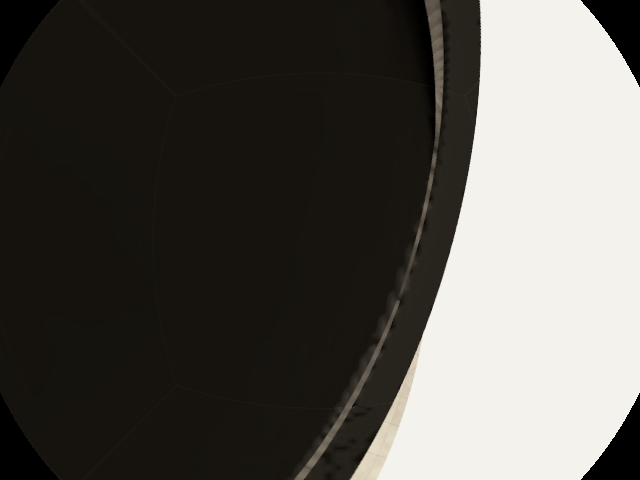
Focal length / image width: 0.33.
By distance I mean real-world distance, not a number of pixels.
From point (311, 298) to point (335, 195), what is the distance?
0.06 metres

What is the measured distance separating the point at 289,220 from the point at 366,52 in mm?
117

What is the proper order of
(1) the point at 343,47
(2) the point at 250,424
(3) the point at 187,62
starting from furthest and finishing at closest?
(2) the point at 250,424
(1) the point at 343,47
(3) the point at 187,62

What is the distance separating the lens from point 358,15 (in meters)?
0.07

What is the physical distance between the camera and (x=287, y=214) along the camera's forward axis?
0.258 ft

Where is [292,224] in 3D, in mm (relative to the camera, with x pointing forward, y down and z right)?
(83, -6, -11)

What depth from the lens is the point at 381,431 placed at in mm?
1154

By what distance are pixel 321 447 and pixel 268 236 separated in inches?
69.79

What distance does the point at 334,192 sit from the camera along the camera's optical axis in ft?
0.36

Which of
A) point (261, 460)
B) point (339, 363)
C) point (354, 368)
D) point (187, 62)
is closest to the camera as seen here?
point (187, 62)

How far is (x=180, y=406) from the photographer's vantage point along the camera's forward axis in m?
0.05

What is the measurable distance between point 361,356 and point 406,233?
0.43 meters

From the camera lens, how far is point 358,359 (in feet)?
1.81

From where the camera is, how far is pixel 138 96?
23mm

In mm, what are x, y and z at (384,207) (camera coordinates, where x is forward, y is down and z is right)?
(231, -37, 73)

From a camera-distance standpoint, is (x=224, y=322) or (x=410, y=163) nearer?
(x=224, y=322)

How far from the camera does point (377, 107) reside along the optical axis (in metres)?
0.13

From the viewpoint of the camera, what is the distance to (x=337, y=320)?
18.7 centimetres

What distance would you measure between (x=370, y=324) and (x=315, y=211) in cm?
46.1

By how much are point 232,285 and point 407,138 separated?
31.3cm

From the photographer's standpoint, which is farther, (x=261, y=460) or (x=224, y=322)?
(x=261, y=460)

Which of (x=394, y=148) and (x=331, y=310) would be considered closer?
(x=331, y=310)

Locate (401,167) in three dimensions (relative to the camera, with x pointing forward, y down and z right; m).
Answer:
(0.276, -0.103, 0.116)
